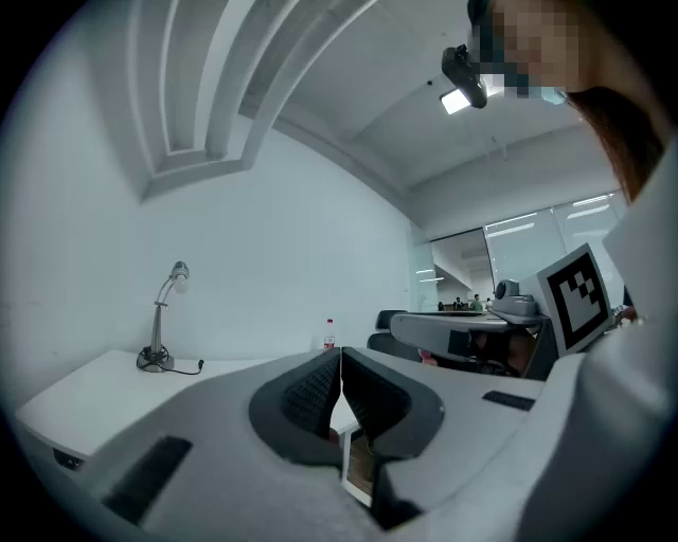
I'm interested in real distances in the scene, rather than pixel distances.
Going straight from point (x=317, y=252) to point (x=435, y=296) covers 2166 millimeters.
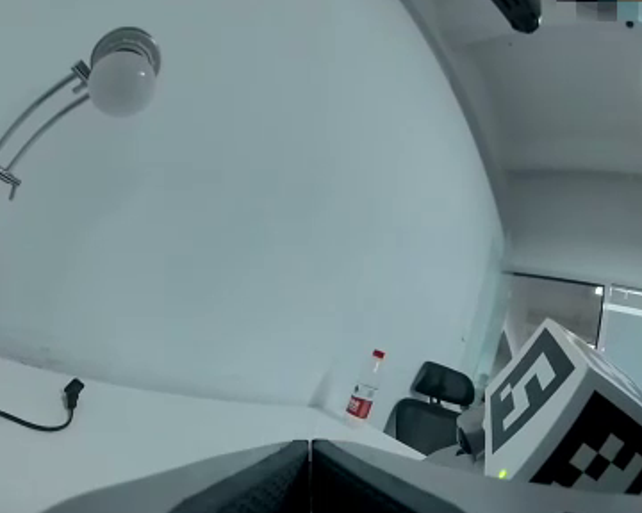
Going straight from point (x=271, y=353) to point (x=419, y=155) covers 940 millimeters.
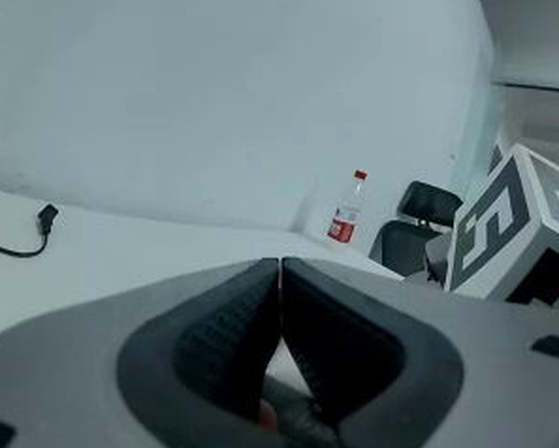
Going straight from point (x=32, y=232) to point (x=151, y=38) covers 366 millimeters.
